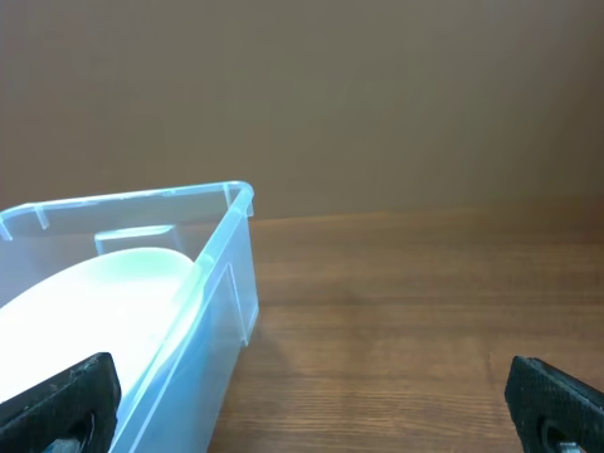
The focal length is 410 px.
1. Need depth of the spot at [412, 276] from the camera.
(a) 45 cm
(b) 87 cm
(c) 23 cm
a
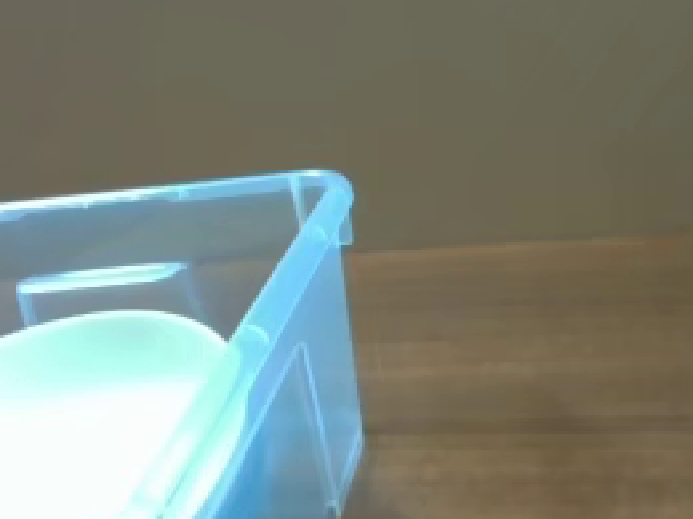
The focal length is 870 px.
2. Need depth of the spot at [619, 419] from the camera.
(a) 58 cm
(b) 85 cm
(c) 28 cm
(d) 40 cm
d
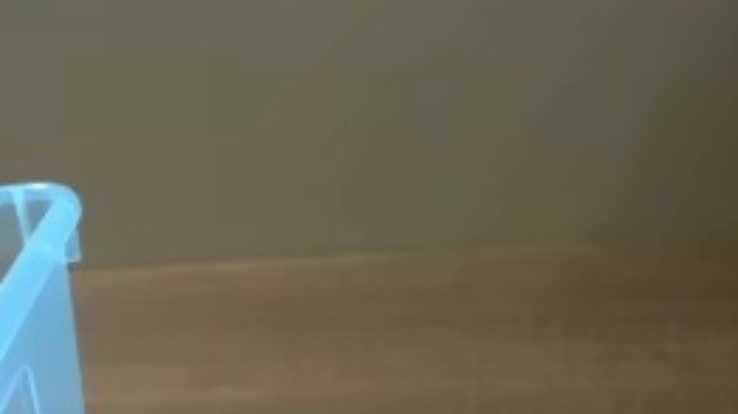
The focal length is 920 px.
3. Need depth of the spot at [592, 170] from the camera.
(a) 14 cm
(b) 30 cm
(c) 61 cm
c
